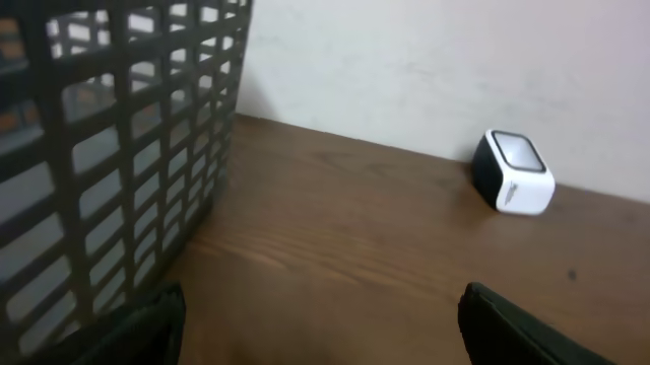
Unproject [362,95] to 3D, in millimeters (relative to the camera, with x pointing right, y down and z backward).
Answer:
(60, -154, -580)

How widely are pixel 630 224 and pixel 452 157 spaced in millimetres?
300

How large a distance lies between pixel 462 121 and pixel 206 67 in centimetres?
48.7

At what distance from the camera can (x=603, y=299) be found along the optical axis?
0.369 metres

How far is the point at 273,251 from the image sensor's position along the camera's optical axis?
13.27 inches

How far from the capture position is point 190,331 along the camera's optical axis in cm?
25.1

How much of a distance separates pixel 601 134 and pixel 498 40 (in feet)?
0.864

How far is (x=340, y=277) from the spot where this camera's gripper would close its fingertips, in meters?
0.237

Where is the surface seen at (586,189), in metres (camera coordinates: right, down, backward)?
(0.499, 0.012, -0.630)

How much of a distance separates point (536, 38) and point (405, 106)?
22.2cm

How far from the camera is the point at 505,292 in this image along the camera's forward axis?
0.351 metres

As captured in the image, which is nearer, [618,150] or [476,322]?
[476,322]

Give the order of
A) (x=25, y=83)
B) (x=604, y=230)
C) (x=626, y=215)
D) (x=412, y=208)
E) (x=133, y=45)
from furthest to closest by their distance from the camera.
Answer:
(x=626, y=215) > (x=604, y=230) > (x=412, y=208) > (x=133, y=45) > (x=25, y=83)

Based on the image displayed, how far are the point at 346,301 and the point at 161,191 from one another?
0.185 m

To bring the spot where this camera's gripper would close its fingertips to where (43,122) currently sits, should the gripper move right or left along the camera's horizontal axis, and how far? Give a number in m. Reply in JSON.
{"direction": "left", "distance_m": 0.094}

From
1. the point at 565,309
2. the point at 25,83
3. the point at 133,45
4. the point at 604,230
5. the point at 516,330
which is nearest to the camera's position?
the point at 516,330

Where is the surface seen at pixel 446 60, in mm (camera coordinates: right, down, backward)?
(194, -202, -538)

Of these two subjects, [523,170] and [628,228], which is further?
[628,228]

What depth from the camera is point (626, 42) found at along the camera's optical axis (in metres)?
0.501

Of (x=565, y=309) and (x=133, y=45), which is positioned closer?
(x=133, y=45)

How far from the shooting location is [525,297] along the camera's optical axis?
349 mm

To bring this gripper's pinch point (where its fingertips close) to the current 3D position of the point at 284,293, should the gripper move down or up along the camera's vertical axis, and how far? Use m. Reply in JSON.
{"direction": "down", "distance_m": 0.066}

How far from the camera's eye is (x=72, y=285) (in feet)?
0.489

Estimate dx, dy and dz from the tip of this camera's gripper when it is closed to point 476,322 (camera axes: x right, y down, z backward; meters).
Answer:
(0.040, 0.003, 0.010)

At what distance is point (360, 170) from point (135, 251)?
0.363 meters

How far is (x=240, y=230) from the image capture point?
354mm

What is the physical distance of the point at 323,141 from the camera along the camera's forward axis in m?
0.586
